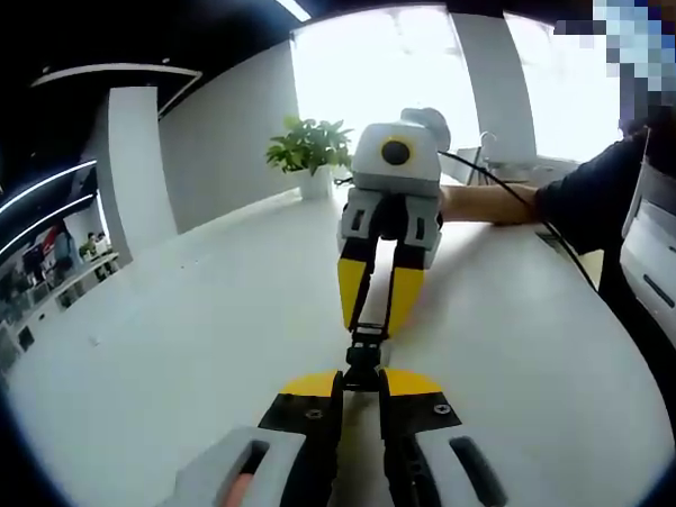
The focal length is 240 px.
How far apart are pixel <380, 64> and pixel <271, 92> in real space, point to point, in m? No need to be exact. Format: JSON
Answer:
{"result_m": 1.1}
Estimate the distance that separates pixel <445, 383> and pixel <403, 69>. Give it in m. No need to be exact. Format: JSON
Answer:
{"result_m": 2.5}
What's the as-the-crow-flies distance from pixel <234, 183> to pixel <403, 440>, in m? No need to be exact. Format: JSON
Answer:
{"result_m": 2.8}
